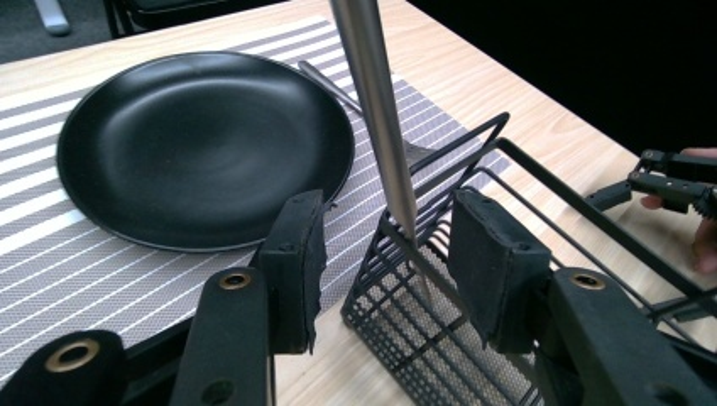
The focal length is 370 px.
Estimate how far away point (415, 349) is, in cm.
22.6
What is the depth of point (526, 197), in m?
0.333
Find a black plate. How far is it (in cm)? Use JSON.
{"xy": [207, 134], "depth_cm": 30.1}
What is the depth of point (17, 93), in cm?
30.4
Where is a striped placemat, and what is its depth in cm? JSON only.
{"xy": [85, 281], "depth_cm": 22.5}
